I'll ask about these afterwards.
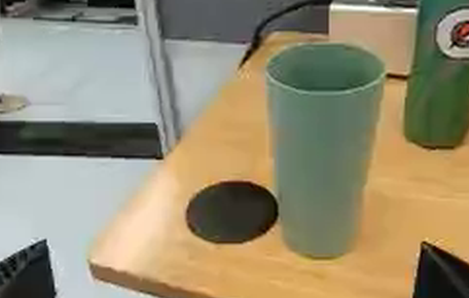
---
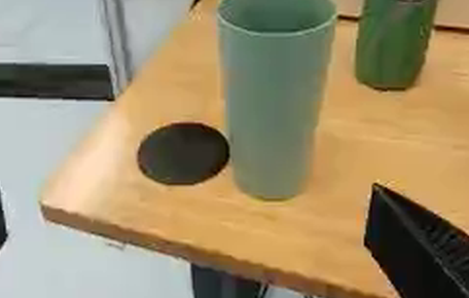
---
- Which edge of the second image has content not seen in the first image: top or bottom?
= bottom
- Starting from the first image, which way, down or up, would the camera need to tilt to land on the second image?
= down
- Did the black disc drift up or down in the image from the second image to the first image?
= down
